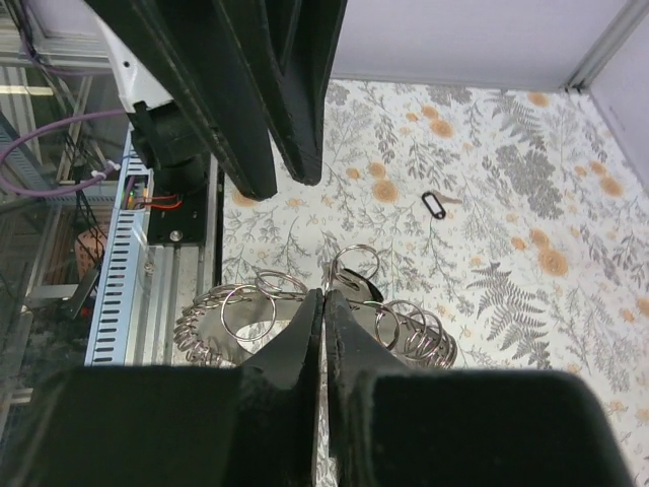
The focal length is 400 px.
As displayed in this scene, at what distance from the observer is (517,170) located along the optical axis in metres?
0.65

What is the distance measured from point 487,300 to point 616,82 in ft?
1.86

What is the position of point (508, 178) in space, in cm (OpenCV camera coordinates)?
(29.3, -11.4, 64.2)

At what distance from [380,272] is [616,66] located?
0.66 metres

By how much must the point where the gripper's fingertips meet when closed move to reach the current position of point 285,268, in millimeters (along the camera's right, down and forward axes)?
(-54, 7, 357)

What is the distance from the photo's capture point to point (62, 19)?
0.63 metres

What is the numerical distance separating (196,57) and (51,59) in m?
0.70

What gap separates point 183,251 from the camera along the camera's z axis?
1.637 feet

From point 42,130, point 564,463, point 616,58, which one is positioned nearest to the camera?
point 564,463

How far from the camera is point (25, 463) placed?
0.097 feet

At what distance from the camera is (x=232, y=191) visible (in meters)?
0.55

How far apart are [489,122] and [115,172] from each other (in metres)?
0.61

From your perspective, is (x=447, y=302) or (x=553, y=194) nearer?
(x=447, y=302)

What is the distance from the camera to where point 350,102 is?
0.67 metres

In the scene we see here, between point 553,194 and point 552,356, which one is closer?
point 552,356

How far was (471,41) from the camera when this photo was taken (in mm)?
732

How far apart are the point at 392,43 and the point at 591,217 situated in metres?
0.45

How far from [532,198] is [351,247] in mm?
323

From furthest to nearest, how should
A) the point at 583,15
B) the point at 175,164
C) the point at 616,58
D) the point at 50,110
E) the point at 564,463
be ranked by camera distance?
the point at 616,58 → the point at 583,15 → the point at 50,110 → the point at 175,164 → the point at 564,463

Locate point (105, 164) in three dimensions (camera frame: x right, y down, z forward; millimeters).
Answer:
(-309, -116, 549)

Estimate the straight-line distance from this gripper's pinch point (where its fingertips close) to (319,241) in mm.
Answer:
385

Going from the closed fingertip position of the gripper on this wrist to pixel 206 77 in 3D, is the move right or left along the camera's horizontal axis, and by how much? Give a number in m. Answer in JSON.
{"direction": "left", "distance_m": 0.037}

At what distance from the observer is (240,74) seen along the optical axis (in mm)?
141

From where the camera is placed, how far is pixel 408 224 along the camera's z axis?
56.7cm

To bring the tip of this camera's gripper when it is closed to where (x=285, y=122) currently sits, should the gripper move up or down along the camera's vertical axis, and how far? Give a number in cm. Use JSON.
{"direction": "up", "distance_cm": 5.6}

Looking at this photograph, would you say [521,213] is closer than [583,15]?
Yes

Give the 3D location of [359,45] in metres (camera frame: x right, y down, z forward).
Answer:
(0.057, -0.369, 0.718)
